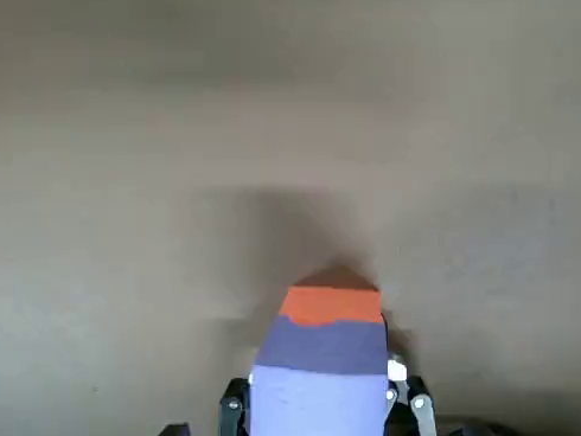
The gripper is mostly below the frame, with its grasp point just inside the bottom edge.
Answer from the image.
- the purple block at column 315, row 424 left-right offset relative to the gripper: Left 1 cm.
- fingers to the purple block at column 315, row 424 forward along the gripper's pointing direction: 4 cm.
